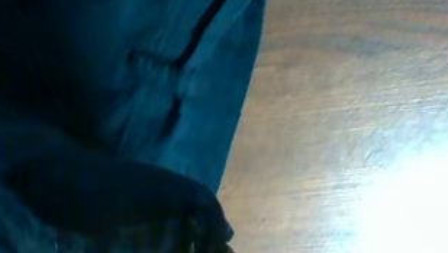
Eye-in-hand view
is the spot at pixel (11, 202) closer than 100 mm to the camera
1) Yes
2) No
2) No

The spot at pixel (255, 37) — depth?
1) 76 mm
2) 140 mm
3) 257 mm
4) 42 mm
3) 257 mm

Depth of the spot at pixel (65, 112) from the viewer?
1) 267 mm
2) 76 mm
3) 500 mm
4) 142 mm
1) 267 mm

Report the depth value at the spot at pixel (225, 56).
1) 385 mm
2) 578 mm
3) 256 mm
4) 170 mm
3) 256 mm

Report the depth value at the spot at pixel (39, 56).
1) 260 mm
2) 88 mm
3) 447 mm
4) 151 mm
1) 260 mm

